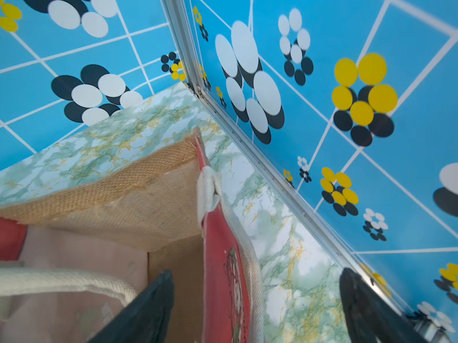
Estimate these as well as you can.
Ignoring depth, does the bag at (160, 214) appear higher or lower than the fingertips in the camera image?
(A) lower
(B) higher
B
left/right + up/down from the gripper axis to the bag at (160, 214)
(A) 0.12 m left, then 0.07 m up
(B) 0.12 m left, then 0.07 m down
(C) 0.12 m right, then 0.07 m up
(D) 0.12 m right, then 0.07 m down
B
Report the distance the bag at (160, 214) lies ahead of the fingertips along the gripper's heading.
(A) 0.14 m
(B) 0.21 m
A
